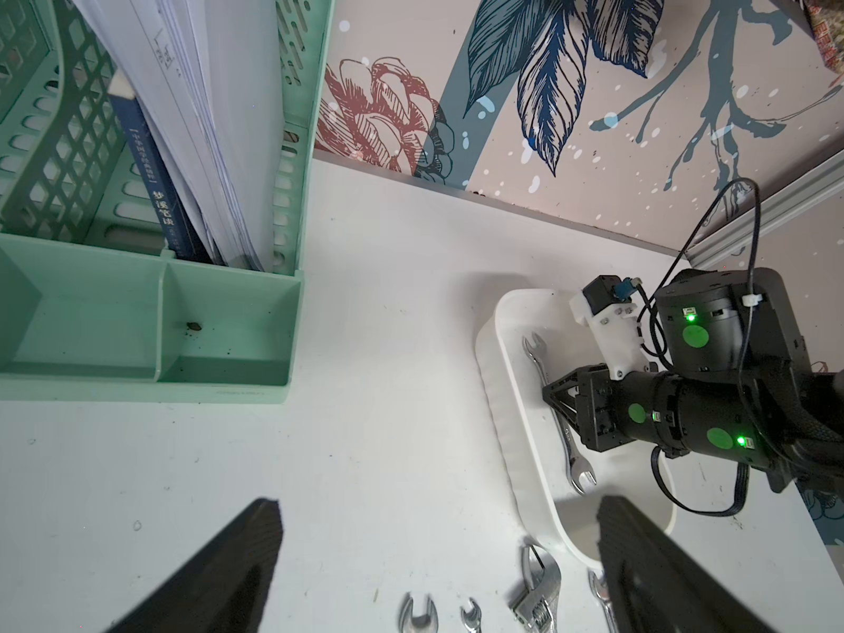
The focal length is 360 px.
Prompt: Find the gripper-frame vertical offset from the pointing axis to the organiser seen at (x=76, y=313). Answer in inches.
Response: 1.0 in down.

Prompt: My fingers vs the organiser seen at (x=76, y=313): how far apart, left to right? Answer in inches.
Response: 10.0 in left.

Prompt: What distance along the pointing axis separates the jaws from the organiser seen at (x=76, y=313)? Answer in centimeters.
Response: 15.8 cm.

